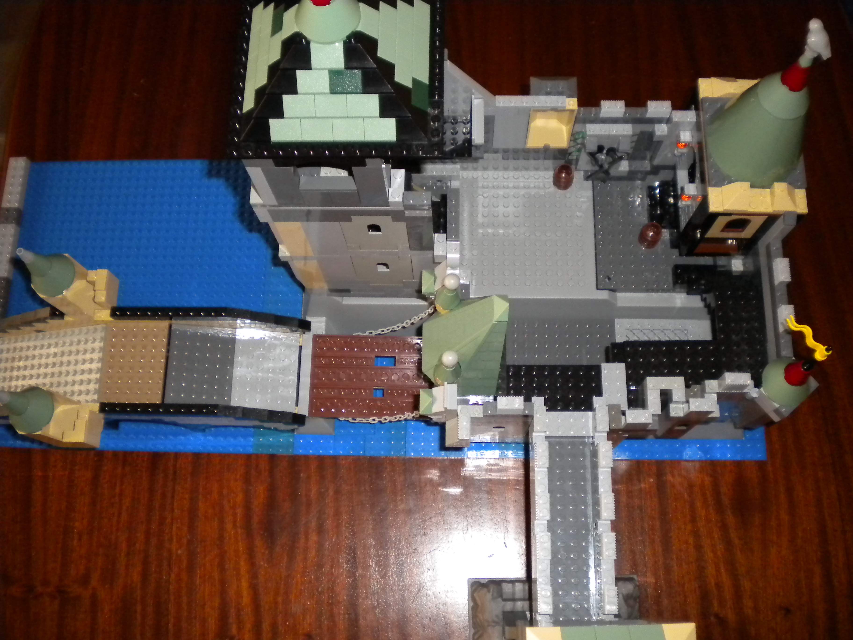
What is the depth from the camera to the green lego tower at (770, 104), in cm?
51.9
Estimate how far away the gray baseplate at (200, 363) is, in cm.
65.4
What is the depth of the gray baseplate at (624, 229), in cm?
66.7
